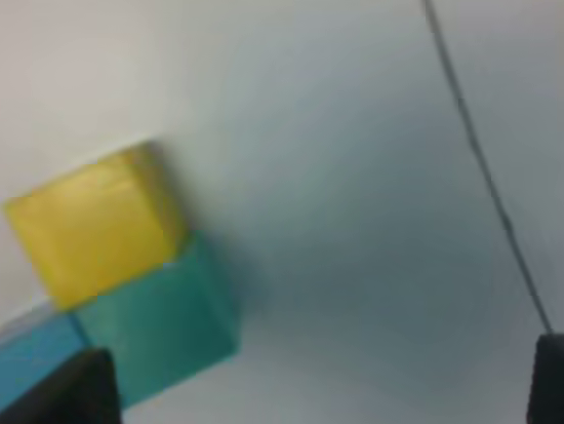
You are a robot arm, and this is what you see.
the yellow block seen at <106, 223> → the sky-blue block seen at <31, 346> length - 0.05 m
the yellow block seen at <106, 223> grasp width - 0.05 m
